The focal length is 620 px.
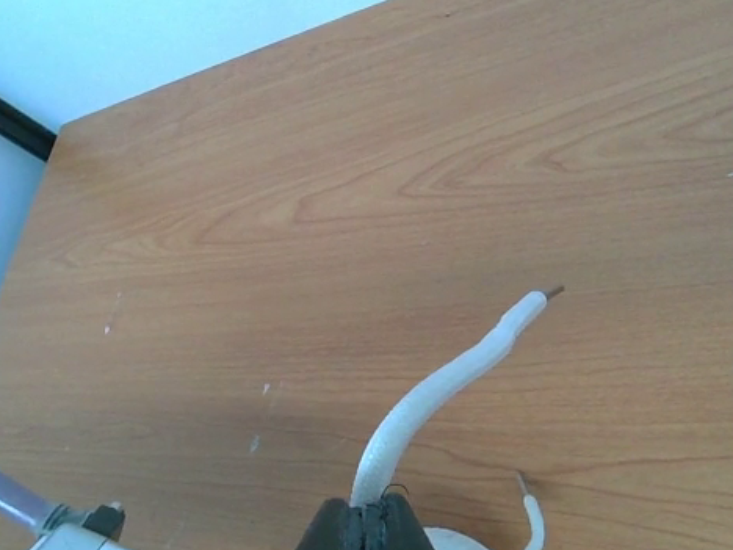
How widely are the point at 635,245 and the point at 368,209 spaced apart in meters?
0.183

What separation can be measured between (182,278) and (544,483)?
0.342m

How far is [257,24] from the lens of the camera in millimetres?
585

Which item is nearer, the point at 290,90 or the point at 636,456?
the point at 636,456

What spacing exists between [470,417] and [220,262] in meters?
0.257

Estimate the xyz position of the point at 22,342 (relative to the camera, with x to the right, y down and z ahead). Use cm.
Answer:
(-34.7, 6.8, 60.6)

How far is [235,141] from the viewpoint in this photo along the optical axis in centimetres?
56.1

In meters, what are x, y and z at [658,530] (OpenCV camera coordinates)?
(0.132, 0.115, 0.270)

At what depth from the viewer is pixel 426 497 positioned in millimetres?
331

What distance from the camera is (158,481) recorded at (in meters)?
0.434

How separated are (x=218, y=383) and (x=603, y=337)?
26.9 cm

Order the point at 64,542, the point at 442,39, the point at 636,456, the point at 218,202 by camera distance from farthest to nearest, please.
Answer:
the point at 218,202
the point at 442,39
the point at 636,456
the point at 64,542

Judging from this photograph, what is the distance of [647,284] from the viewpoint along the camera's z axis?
1.052 ft

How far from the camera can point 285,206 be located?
489mm

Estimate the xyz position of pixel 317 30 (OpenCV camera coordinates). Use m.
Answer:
(-0.045, -0.222, 0.570)

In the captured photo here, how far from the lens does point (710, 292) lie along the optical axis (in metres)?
0.304

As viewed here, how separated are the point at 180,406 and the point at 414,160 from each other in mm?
251

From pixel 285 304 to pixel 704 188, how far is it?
0.272 meters

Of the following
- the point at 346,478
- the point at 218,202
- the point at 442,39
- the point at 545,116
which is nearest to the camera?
the point at 346,478

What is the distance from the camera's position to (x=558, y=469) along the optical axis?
30.3 centimetres

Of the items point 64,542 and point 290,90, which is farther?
point 290,90

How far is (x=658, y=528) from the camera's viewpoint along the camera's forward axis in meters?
0.271

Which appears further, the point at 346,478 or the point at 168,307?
the point at 168,307
